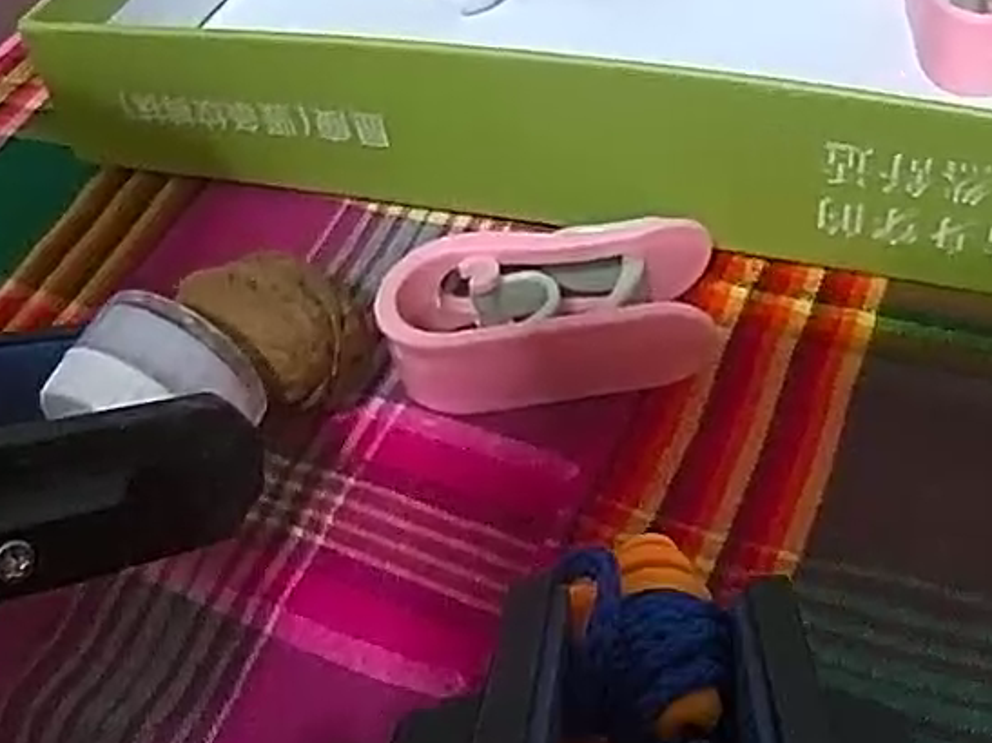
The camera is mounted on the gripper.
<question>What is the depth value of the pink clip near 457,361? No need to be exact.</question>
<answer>The range from the camera to the pink clip near 457,361 is 15 centimeters.</answer>
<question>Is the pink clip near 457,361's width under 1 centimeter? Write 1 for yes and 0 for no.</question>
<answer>0</answer>
